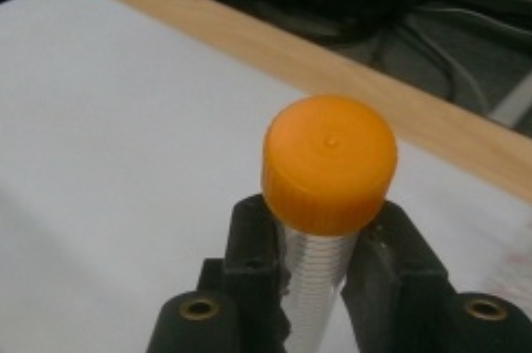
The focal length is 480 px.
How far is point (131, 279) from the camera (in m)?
0.282
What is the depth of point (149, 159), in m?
0.349
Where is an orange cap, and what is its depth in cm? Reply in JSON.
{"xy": [330, 144], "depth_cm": 6.0}
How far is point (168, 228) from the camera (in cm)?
30.8
